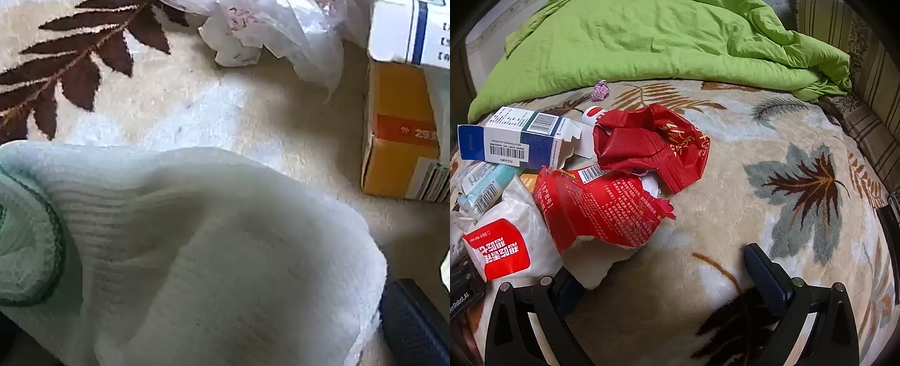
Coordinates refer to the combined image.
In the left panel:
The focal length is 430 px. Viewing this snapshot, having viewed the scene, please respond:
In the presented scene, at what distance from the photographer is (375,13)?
8.1 cm

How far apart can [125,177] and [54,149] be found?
20 millimetres

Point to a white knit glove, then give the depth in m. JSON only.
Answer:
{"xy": [203, 288], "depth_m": 0.071}

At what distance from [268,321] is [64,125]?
0.347 feet

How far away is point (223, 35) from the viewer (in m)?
0.15

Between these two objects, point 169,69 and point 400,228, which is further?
point 169,69

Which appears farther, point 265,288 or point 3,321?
point 3,321

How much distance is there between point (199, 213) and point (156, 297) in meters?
0.02

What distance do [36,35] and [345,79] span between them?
0.13 metres

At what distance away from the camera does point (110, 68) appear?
157mm

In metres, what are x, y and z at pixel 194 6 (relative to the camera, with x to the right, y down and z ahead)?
(-0.011, -0.066, 0.150)

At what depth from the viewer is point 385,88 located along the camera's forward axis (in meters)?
0.12

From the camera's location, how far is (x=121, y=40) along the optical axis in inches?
6.52

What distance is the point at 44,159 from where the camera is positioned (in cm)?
8.5

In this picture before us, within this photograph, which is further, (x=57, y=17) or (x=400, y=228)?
(x=57, y=17)

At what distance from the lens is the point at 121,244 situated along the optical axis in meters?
0.08

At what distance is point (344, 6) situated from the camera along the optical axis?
11.5cm

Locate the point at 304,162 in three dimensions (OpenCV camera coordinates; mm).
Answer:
(25, -6, 132)
